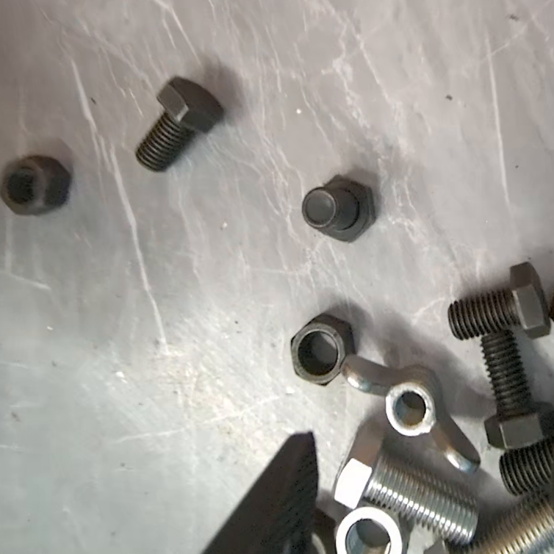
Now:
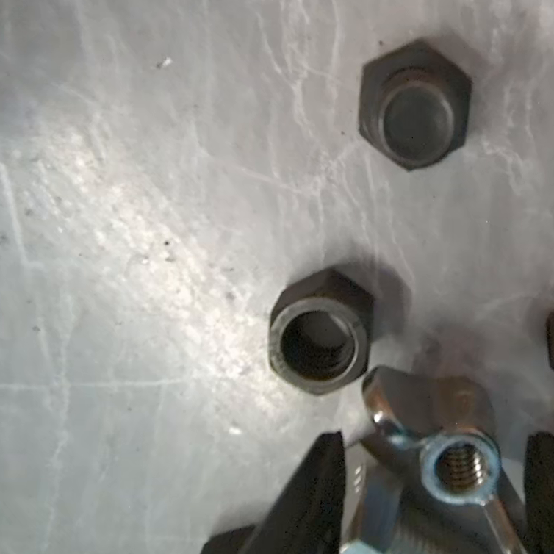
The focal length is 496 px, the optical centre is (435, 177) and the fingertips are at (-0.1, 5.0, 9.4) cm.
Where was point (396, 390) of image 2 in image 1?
[363, 367]
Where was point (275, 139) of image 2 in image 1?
[281, 248]
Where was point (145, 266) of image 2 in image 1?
[228, 338]
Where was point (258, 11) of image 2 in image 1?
[262, 187]
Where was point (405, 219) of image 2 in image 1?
[358, 273]
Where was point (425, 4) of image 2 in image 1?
[340, 158]
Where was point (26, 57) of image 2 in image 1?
[161, 242]
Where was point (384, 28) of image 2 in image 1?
[323, 175]
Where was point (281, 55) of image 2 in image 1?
[277, 205]
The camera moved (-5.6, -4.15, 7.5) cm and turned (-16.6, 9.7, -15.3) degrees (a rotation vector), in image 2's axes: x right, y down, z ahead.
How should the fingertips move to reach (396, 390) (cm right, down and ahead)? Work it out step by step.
Match in image 1: (363, 367)
Lens distortion: small
Without the rotation = (363, 367) rotated by (16.6, -9.7, 15.3) degrees = (253, 185)
Parallax in y = 185 - 390 = -205 px
Pixels from centre = 185 - 177 = 8 px
Depth = (focal length * move down - pixels from centre * move ahead) / parallax = (496 * (-4.15) - 8 * 7.5) / (-205) = (-2058.4 - 60) / (-205) = -2118.4 / (-205) = 10.3 cm
Right of the camera ~ -0.8 cm
Down from the camera ~ 4.1 cm
Offset = (right, down, depth) - fingertips = (-0.8, 4.1, 10.3) - (-0.1, 5.0, 9.4) = (-0.7, -0.9, 0.9) cm
Between the fingers? maybe
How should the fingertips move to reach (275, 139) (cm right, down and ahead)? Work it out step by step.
Match in image 1: (281, 248)
Lens distortion: small, but non-square pixels can throw off triangulation
Depth ~ 10.5 cm
Right of the camera = (x - centre x) * depth / focal length = (275 - 435) * 10.5 / 496 = -3.4 cm
Down from the camera = (y - centre y) * depth / focal length = (139 - 177) * 10.5 / 496 = -0.8 cm
Offset = (right, down, depth) - fingertips = (-3.4, -0.8, 10.5) - (-0.1, 5.0, 9.4) = (-3.3, -5.8, 1.1) cm
Between the fingers? no
